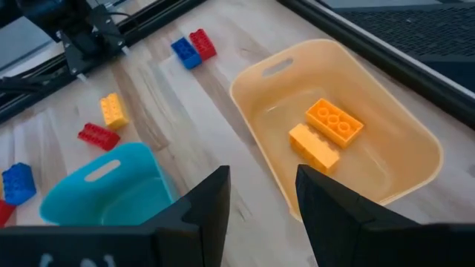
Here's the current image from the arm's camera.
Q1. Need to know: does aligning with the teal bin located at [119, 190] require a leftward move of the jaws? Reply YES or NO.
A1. YES

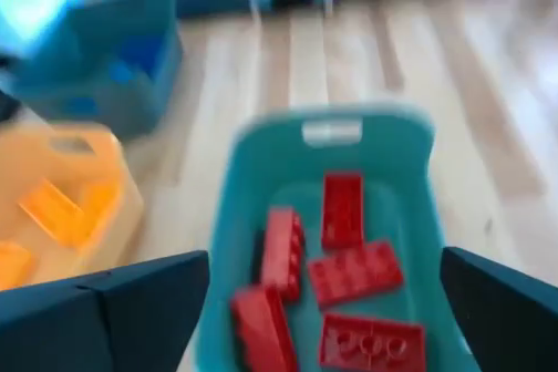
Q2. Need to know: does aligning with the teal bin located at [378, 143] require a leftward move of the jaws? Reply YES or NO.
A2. NO

